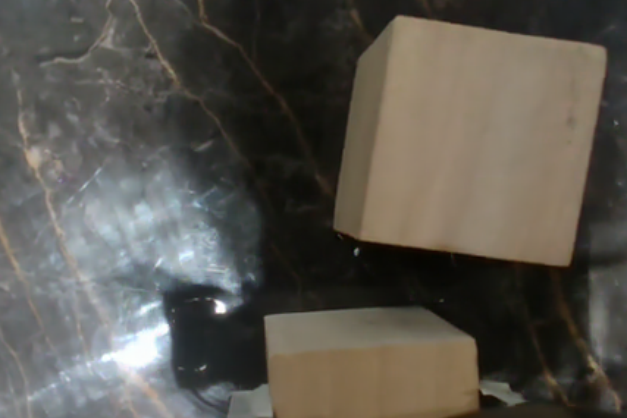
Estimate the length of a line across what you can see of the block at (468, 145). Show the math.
Real size ≈ 5.9 cm
Edges: (452, 251), (486, 30)
Apparent size = √((486 − 452)² + (251 − 30)²) = 224 px
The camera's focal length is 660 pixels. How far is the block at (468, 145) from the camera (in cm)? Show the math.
Distance = focal length × real size ÷ apparent size = 660 × 5.9 ÷ 224 = 17.4 cm
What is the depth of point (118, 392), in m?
0.241
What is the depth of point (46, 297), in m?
0.237
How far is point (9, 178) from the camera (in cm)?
23.3
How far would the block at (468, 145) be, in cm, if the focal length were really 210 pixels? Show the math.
Distance = focal length × real size ÷ apparent size = 210 × 5.9 ÷ 224 = 5.5 cm
